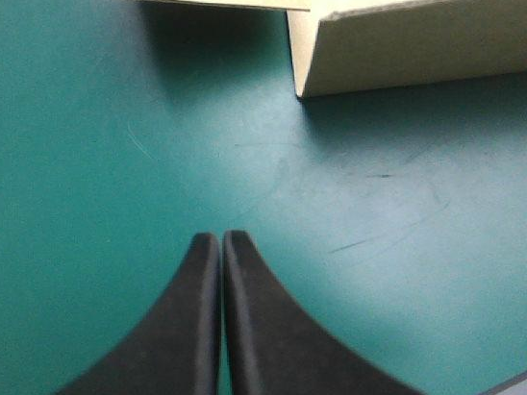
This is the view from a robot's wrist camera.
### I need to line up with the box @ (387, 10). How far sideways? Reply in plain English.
Laterally, the box @ (387, 10) lies away from the gripper tips by 4.7 cm to the right.

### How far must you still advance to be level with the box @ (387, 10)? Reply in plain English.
Looking down the gripper's axis, the fingertips are behind the box @ (387, 10) by 3.7 cm.

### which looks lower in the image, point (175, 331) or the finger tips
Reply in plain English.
Point (175, 331) is lower in the image.

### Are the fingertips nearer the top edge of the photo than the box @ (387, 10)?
No.

